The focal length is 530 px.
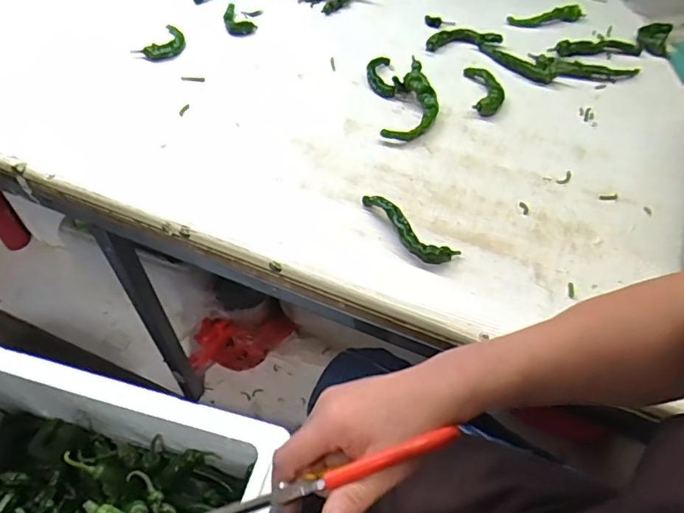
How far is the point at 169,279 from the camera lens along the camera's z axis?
1068mm

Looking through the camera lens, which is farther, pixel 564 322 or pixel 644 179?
pixel 644 179

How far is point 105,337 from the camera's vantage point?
1269 mm

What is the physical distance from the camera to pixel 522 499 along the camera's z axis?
0.47 m

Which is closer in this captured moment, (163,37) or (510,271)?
(510,271)

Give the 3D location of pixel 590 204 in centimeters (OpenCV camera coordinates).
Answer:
(32.2, -6.7, 68.2)

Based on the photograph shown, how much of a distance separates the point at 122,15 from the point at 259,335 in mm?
698

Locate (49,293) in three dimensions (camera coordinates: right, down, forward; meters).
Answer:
(-0.727, 0.092, 1.311)

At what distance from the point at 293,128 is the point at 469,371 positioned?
19.53 inches

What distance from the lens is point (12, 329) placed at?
53.42 inches

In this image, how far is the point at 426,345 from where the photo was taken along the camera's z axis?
573 mm

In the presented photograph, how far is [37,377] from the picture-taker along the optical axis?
60.7 cm

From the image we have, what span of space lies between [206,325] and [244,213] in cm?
54.1

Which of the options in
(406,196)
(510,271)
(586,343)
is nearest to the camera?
(586,343)

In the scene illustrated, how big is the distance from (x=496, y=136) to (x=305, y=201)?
296 mm

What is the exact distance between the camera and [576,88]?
33.60 inches

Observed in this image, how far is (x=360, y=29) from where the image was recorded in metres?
0.92

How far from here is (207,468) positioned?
2.194ft

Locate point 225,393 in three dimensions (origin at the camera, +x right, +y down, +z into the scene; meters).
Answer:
(-0.258, 0.303, 1.164)

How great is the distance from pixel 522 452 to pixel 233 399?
0.77 metres

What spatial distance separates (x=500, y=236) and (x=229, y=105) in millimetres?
449

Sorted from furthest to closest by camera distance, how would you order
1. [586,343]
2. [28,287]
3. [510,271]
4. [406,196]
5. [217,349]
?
[28,287], [217,349], [406,196], [510,271], [586,343]
